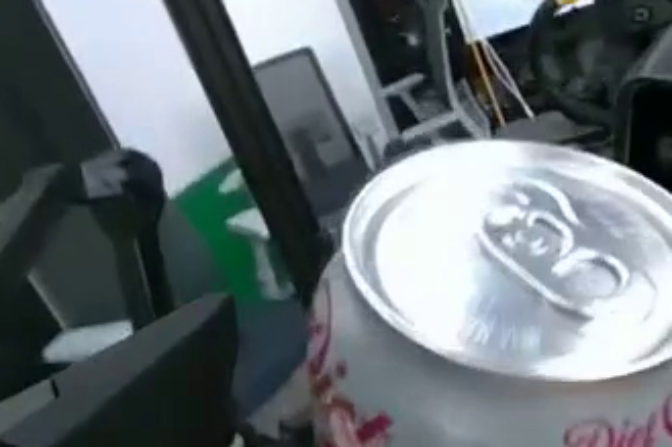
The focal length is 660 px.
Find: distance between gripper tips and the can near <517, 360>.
1.1 in
